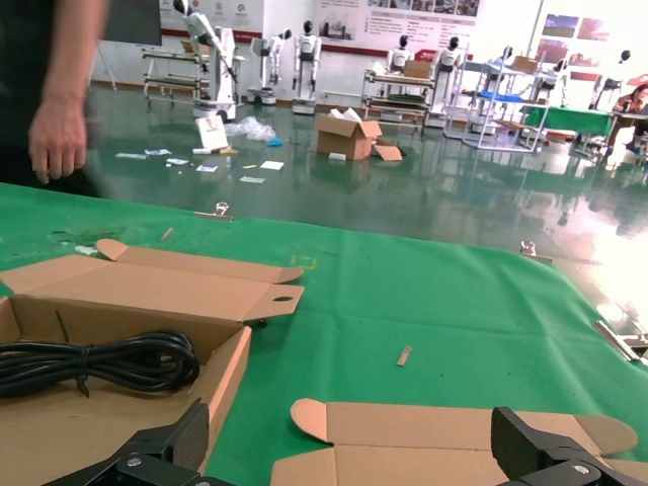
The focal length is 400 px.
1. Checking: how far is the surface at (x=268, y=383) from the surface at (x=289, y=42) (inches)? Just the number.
238.6
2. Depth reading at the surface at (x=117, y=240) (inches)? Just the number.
24.6
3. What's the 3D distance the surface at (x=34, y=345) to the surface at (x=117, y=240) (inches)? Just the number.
11.9
